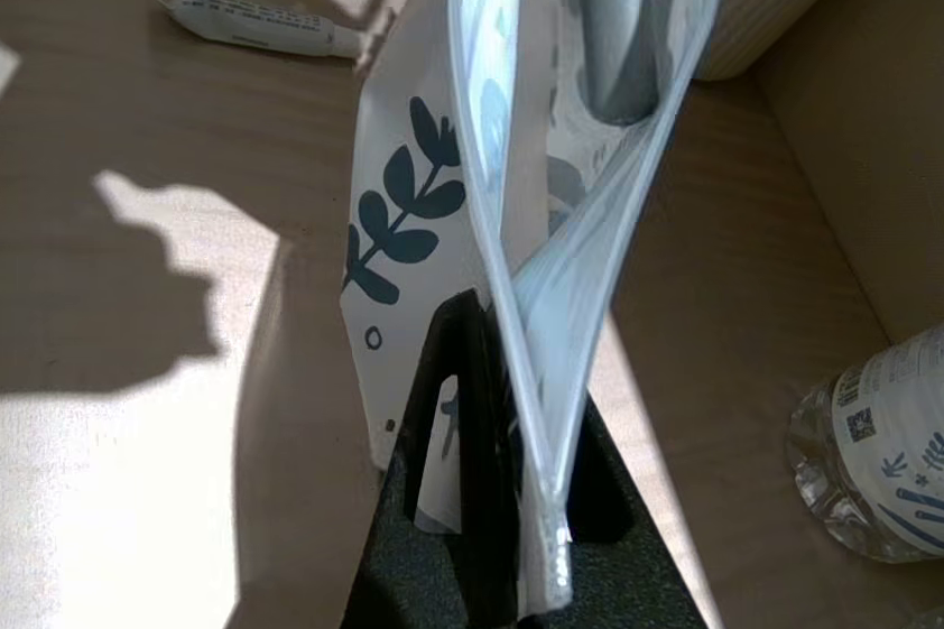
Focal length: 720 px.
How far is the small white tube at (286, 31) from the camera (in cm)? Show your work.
Real size: about 6.6 cm
Edges: (164, 7), (361, 47)
Size in pixels = sqrt((361 - 164)^2 + (47 - 7)^2) = 201 px
Distance = focal length * real size / size in pixels = 720 * 6.6 / 201 = 23.6 cm
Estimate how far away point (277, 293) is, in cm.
20.8
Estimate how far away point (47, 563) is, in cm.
15.9
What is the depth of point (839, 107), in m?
0.329
